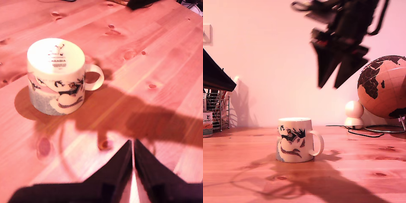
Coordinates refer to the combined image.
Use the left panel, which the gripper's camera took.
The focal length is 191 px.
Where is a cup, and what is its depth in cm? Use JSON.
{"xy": [58, 76], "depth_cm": 23.8}
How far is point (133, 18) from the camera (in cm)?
52.5
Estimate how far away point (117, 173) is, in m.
0.09
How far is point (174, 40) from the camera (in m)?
0.51
